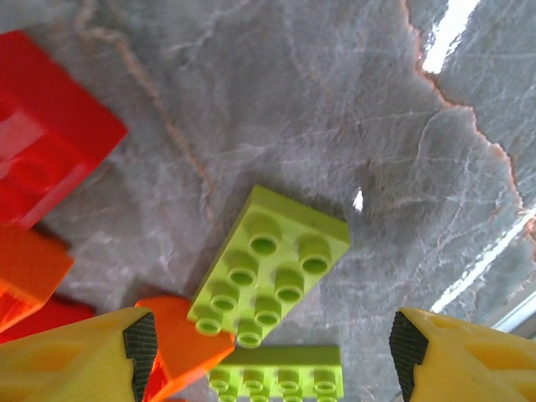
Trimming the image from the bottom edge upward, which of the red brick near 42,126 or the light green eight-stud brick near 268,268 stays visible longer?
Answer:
the red brick
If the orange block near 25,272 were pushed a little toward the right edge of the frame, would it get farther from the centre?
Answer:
no
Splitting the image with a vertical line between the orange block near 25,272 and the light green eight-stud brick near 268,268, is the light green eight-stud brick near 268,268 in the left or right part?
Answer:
right
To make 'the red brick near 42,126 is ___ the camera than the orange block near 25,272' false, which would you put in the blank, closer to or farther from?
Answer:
farther from
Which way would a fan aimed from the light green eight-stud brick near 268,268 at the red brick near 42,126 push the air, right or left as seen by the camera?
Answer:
left
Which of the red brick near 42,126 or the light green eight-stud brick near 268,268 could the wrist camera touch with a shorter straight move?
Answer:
the red brick
